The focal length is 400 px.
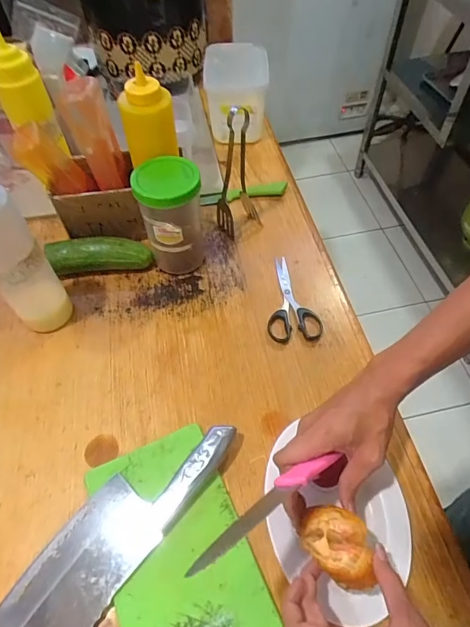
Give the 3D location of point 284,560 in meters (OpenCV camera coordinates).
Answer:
(0.048, 0.239, 0.391)

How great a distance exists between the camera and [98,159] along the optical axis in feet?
1.85

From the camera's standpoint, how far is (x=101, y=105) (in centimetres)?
53.2

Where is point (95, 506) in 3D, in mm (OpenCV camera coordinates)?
(-148, 204, 427)

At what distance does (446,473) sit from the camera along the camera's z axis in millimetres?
1244

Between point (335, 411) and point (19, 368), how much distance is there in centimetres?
41.3

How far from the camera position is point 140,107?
20.06 inches

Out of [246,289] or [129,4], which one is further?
[129,4]

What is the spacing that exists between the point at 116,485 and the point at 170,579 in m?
0.11

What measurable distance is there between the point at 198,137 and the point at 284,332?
48.5cm

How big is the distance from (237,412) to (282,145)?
1.92m

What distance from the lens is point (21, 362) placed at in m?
0.54

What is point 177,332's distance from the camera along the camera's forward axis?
0.56m

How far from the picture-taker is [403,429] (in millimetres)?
474

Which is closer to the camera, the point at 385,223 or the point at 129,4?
the point at 129,4

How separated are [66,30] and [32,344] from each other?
0.53m

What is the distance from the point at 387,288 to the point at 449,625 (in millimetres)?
1341

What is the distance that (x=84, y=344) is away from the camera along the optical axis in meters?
0.55

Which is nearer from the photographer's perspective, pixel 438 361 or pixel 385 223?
pixel 438 361

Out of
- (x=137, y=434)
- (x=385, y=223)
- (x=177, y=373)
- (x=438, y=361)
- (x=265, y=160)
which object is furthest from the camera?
(x=385, y=223)

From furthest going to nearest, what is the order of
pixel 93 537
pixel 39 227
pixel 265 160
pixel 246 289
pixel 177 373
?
1. pixel 265 160
2. pixel 39 227
3. pixel 246 289
4. pixel 177 373
5. pixel 93 537

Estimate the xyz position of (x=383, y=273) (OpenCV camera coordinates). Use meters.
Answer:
(0.600, -0.161, 1.627)

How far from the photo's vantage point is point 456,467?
1244mm
